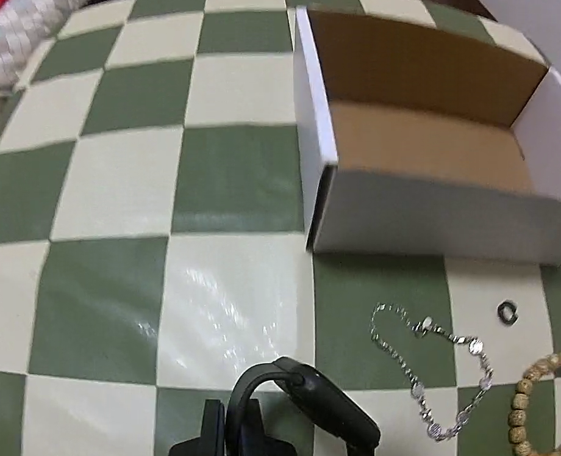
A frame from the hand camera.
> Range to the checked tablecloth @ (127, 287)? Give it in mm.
183mm
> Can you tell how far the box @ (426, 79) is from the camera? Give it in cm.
23.4cm
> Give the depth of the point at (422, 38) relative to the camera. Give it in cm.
20.7cm
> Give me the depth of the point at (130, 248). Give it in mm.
194mm
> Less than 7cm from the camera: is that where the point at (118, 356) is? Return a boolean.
false
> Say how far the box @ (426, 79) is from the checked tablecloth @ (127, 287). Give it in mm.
234mm
